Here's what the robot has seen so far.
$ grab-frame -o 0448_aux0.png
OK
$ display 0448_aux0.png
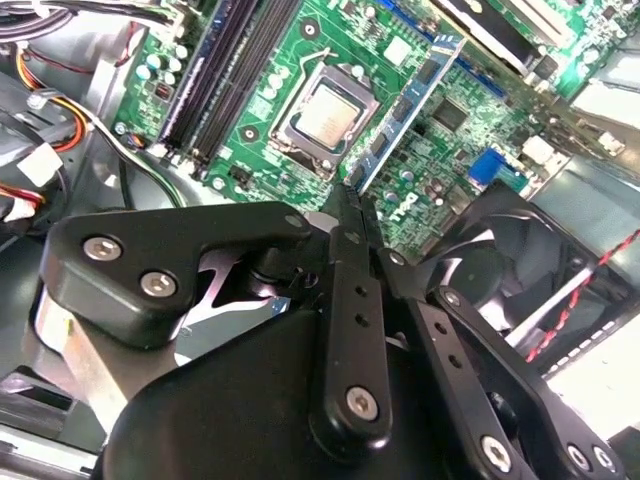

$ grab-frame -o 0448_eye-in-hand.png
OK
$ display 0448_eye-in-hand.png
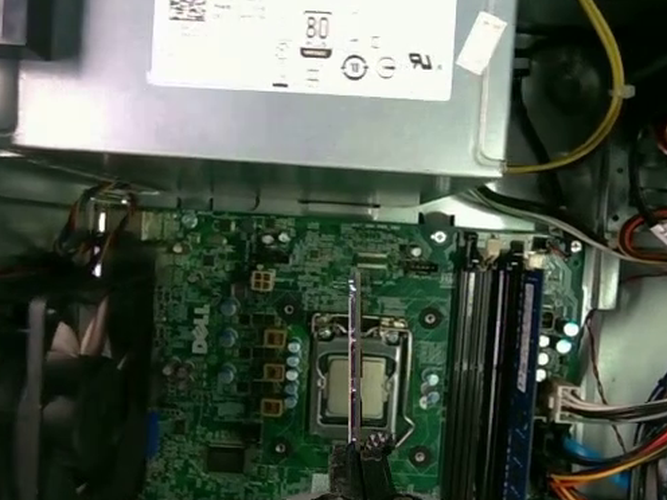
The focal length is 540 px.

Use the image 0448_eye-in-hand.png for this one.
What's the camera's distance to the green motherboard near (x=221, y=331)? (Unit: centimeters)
28.3
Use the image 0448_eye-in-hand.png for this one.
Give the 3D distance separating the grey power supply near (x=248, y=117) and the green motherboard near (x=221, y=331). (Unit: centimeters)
16.8
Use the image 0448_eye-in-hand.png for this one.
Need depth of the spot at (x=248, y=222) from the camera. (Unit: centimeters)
28.1
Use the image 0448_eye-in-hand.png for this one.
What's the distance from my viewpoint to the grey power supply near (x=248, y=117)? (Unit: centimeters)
14.0
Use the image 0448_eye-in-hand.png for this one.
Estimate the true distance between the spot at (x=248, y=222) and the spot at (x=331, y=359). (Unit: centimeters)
8.4
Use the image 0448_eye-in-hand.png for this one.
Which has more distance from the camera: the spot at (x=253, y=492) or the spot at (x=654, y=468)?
spot at (x=253, y=492)
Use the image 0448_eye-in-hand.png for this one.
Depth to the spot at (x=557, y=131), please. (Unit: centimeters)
29.4
